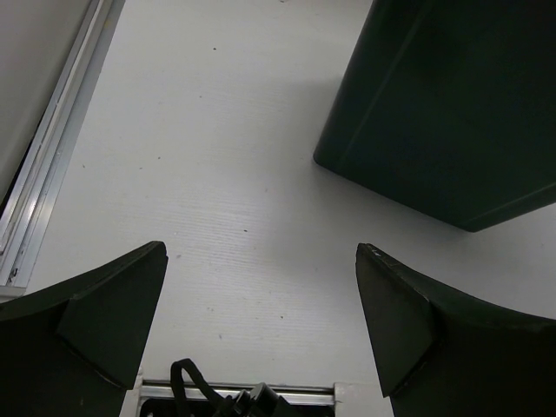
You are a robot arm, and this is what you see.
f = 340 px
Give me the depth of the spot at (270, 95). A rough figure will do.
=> 53cm
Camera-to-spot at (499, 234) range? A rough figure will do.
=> 49cm
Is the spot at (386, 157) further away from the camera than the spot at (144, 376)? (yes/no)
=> Yes
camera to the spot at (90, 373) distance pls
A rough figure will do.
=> 9cm
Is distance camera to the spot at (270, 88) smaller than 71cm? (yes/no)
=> Yes
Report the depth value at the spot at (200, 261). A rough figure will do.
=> 41cm
